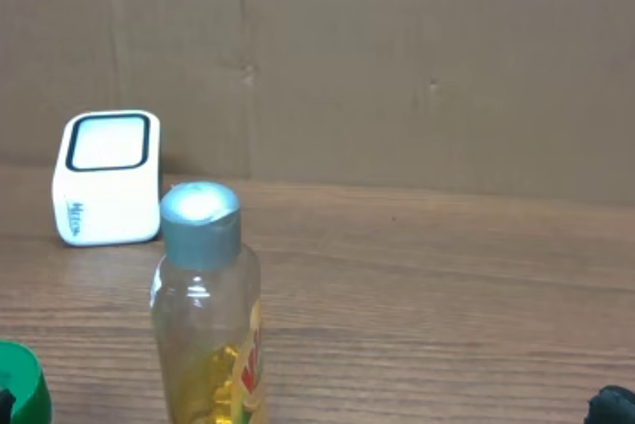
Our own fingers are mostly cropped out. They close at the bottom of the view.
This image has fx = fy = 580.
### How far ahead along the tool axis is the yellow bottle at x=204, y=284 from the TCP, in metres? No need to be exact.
0.12 m

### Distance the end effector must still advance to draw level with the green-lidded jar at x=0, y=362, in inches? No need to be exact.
5 in

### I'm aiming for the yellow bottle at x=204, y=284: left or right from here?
left

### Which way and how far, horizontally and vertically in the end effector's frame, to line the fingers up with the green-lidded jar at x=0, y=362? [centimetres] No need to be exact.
14 cm to the left and 10 cm down

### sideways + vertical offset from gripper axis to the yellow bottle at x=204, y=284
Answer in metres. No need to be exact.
0.04 m to the left and 0.05 m down

